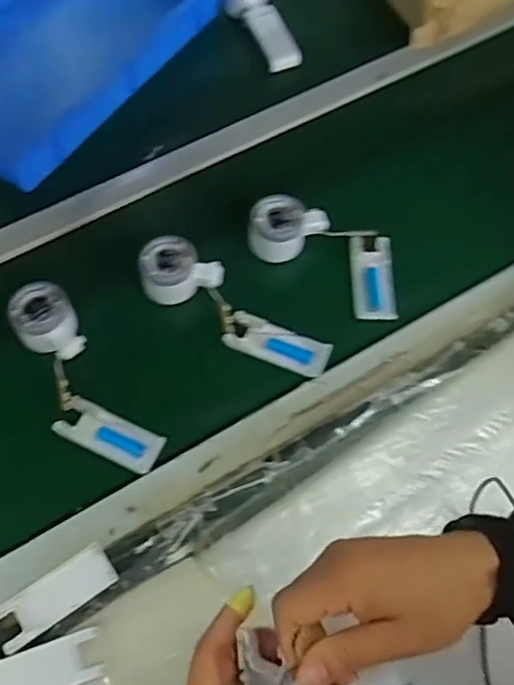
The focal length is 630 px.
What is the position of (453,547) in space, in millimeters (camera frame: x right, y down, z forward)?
(104, 110, 345)

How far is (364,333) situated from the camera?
67.5 cm

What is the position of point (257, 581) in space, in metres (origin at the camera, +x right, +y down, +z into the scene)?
(0.000, 0.212, 0.563)

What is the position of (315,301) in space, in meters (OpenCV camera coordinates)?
(0.064, -0.045, 0.699)

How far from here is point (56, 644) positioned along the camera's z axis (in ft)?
1.692

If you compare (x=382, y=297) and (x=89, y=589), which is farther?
(x=382, y=297)

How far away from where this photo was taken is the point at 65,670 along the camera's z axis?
50.9cm

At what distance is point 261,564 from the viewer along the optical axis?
0.566 m

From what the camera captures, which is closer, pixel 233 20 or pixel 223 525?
pixel 223 525

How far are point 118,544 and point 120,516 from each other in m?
0.025

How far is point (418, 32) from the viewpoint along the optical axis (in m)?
0.818

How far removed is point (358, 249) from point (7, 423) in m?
0.484

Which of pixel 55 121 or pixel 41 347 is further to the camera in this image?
pixel 55 121

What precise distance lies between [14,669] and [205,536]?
18.9 cm

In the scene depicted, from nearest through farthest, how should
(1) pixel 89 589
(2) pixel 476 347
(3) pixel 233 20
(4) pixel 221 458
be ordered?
(1) pixel 89 589, (4) pixel 221 458, (2) pixel 476 347, (3) pixel 233 20

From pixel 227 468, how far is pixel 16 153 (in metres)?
0.465

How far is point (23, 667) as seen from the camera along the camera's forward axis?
506 millimetres

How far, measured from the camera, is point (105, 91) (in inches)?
31.49

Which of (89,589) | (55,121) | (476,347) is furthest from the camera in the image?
(55,121)

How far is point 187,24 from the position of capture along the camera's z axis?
0.861m

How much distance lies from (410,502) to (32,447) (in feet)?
1.557

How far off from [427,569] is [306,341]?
35.1 centimetres

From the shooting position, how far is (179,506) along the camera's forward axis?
0.587 metres
